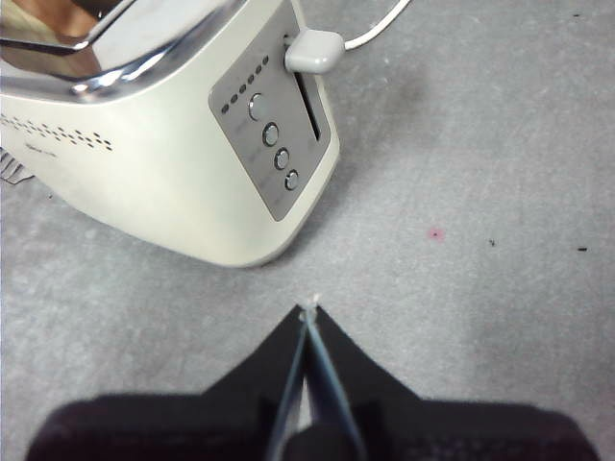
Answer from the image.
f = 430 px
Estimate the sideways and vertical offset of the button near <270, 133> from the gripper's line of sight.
2.5 centimeters to the left and 3.3 centimeters up

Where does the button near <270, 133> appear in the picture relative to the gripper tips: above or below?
above

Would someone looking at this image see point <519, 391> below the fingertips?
yes

